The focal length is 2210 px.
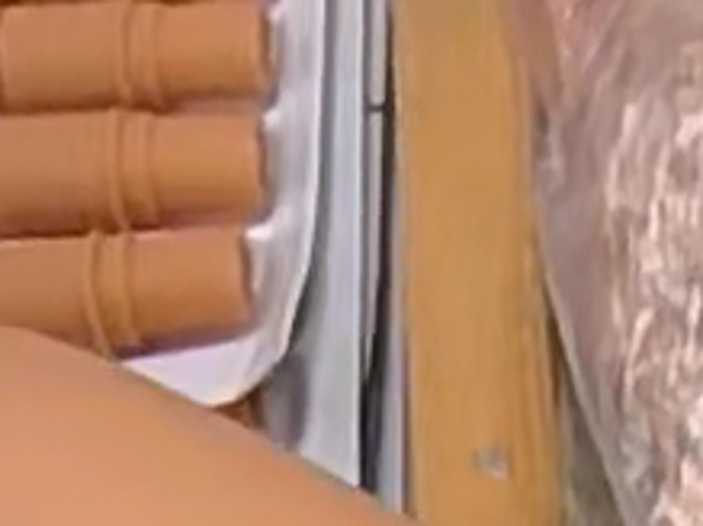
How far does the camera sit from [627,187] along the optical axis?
1.401ft

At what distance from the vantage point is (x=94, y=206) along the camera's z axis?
18.58 inches

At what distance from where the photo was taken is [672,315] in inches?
16.61

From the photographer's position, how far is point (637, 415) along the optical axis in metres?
0.418

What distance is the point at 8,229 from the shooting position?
1.554ft

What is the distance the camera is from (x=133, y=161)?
0.476 m

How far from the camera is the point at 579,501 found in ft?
1.433

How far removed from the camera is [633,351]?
421mm

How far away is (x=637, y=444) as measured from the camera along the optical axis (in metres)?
0.416
